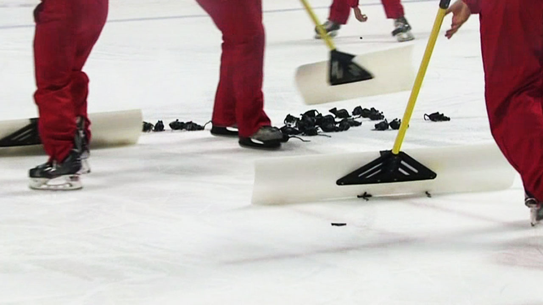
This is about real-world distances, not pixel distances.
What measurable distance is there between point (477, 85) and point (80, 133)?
3.26 m

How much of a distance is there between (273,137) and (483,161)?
143cm

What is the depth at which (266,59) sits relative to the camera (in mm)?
10828

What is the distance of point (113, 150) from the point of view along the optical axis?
7141mm

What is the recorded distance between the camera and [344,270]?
4.41 meters

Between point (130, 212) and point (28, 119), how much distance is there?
1.63 m

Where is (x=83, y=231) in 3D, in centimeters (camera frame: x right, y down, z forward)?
(-49, 20, 509)

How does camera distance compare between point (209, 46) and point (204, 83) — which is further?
point (209, 46)

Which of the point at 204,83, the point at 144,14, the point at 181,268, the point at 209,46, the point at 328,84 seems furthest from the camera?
the point at 144,14

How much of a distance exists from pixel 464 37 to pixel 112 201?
260 inches

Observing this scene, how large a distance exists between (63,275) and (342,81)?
7.82 feet

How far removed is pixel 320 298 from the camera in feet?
13.3

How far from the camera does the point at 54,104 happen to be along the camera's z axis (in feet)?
19.4

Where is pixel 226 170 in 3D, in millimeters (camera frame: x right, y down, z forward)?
(-148, 58, 6457)

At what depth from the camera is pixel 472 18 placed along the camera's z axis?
1427 cm

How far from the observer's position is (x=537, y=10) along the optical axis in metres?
4.57

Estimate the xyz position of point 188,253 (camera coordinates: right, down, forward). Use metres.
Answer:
(-0.20, 0.24, 4.70)

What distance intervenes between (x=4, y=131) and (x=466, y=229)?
2399 mm

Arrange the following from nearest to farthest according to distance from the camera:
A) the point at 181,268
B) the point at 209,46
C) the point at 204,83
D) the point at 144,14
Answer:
the point at 181,268 → the point at 204,83 → the point at 209,46 → the point at 144,14

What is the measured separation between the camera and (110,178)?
6.29 metres

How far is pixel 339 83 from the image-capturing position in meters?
6.63

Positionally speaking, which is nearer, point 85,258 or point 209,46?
point 85,258
